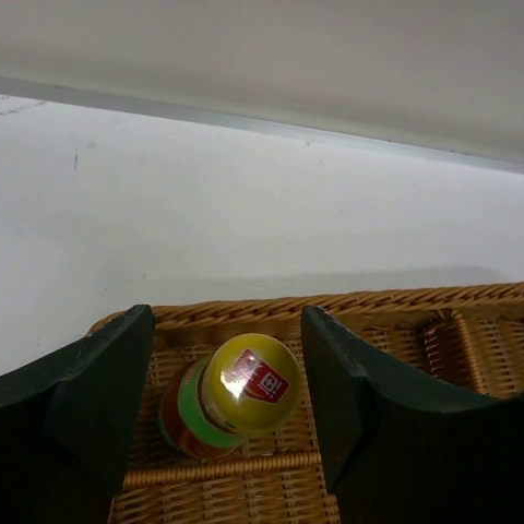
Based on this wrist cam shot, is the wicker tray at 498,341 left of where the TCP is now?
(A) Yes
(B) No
(B)
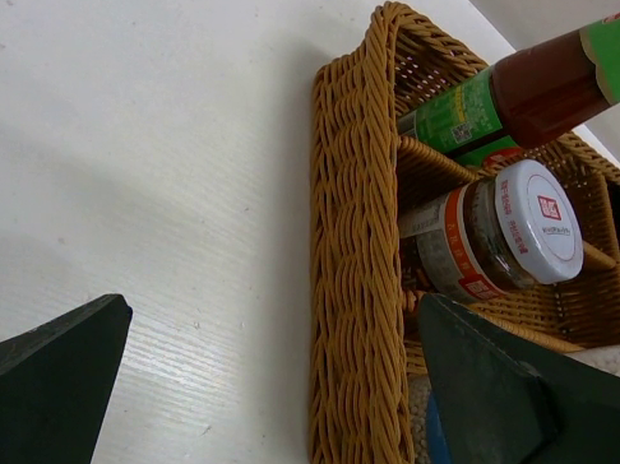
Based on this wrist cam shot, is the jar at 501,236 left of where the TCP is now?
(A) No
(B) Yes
(A)
